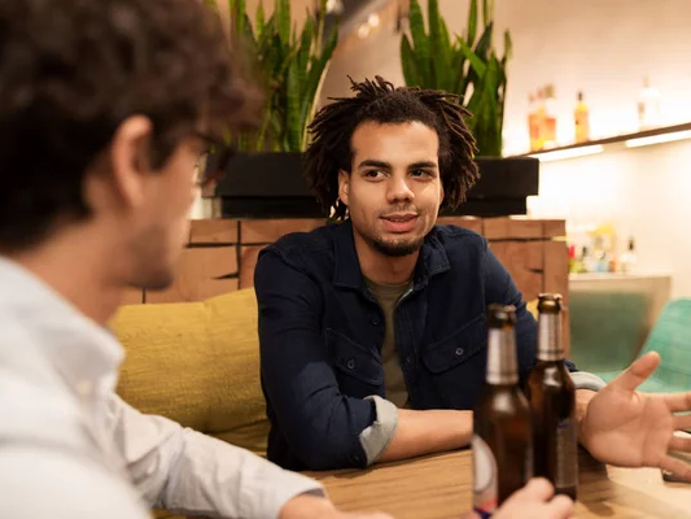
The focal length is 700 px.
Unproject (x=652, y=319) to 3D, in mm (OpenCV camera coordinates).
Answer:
(1557, 305, 3522)

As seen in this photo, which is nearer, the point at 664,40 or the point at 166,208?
the point at 166,208

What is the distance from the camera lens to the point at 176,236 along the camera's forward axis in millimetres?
614

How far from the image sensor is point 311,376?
1192 millimetres

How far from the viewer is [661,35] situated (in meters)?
3.42

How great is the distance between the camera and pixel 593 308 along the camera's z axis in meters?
3.45

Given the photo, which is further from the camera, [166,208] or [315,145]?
[315,145]

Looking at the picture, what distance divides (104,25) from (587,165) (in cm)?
392

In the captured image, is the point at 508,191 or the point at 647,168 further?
the point at 647,168

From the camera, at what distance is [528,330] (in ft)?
4.64

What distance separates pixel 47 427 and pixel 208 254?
1.65 metres

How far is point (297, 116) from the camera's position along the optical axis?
2.33 metres

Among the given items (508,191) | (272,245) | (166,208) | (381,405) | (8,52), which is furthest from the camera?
(508,191)

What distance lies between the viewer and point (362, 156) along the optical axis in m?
1.54

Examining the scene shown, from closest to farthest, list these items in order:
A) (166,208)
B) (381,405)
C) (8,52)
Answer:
(8,52), (166,208), (381,405)

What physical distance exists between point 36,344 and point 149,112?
0.19 meters

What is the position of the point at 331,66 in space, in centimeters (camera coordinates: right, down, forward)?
(-14, -189, 684)

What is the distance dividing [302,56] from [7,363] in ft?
6.73

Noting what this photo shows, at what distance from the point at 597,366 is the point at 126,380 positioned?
2.62m

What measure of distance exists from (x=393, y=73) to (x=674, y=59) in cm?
275

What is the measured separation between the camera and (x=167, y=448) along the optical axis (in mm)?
919

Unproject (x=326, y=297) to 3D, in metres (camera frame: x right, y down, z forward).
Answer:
(-0.04, 0.08, 1.43)

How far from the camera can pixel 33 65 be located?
485mm
